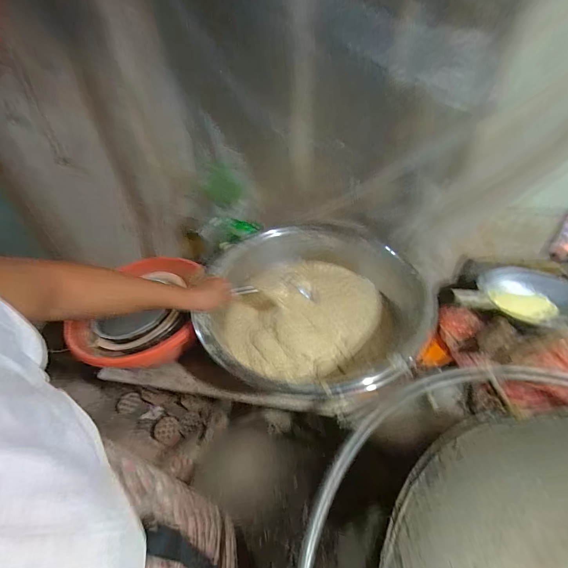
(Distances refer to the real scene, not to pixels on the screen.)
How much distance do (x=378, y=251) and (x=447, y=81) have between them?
45.2 cm

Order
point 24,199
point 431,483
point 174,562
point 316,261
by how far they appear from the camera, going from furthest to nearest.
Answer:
point 24,199 → point 316,261 → point 431,483 → point 174,562

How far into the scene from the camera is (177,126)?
33.03 inches

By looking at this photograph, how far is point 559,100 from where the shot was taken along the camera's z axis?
0.675 metres

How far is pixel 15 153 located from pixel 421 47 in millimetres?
1338

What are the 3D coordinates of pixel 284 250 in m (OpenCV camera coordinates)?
(0.002, -0.113, 0.993)

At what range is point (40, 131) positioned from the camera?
3.148ft

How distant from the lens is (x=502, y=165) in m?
0.782

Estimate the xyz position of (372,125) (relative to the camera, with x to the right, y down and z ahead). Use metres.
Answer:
(0.228, -0.408, 0.747)

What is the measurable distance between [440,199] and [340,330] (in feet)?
1.562

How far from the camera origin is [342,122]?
0.861m

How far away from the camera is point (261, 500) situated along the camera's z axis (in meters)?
1.143

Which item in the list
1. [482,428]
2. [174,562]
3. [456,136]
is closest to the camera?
[174,562]

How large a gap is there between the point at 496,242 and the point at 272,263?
27.93 inches

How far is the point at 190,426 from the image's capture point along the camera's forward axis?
4.067 ft

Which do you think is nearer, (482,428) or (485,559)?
(485,559)

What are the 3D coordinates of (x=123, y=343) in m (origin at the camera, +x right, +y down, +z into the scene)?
(-0.417, 0.156, 0.756)

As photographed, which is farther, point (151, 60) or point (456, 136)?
point (456, 136)

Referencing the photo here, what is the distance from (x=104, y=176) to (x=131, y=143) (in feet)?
0.712

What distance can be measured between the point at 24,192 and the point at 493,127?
160.2 cm

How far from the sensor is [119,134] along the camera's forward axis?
89.2 cm

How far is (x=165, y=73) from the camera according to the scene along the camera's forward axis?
2.296 ft

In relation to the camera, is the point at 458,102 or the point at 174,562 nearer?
the point at 174,562
